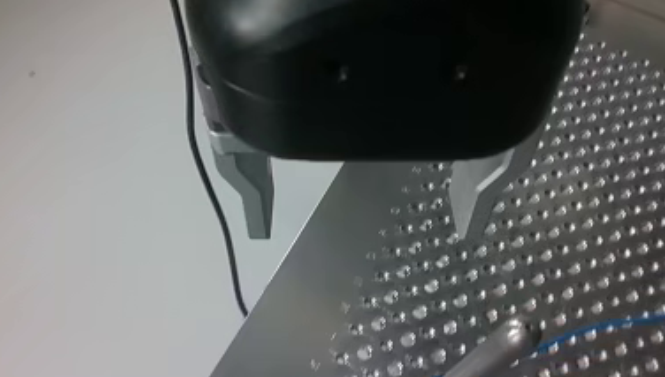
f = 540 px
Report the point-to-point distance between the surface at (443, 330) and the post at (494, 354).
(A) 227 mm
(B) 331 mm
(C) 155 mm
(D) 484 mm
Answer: C
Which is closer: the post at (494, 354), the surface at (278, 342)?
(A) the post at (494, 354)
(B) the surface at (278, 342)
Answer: A
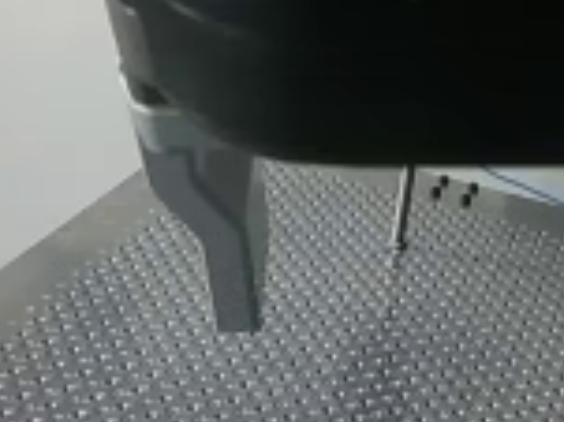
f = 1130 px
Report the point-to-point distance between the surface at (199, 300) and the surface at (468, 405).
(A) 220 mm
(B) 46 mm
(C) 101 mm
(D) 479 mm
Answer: A
